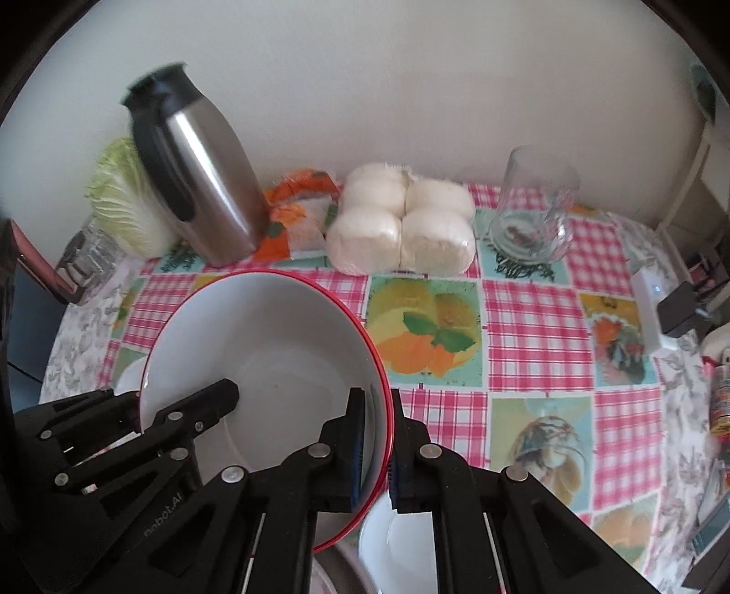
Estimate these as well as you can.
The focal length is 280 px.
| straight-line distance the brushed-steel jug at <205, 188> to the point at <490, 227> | 13.0 inches |
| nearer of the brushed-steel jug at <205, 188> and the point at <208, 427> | the point at <208, 427> |
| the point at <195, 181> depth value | 8.7 inches |
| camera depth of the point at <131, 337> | 11.9 inches |
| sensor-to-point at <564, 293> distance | 10.3 inches |
